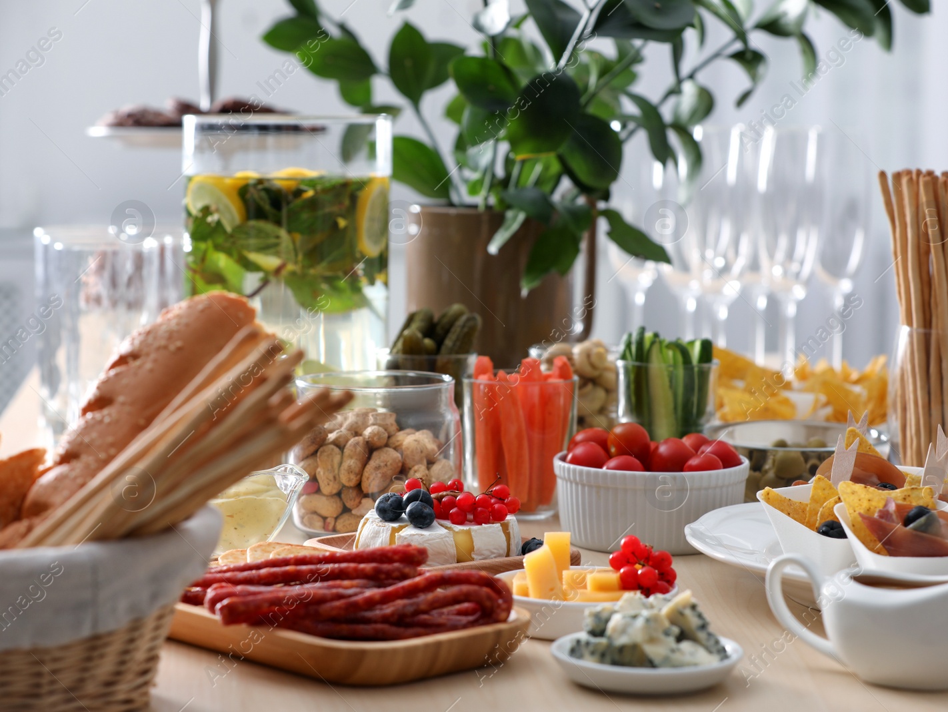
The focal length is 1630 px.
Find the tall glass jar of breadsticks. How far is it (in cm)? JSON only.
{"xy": [947, 306], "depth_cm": 126.4}
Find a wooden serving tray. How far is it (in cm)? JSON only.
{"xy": [352, 651], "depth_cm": 90.2}
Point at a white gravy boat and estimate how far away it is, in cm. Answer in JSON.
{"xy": [904, 620], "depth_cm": 89.8}
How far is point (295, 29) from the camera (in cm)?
175.2
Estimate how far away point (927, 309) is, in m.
1.28
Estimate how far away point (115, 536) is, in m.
0.81
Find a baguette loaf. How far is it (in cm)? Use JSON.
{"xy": [137, 392], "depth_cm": 90.9}
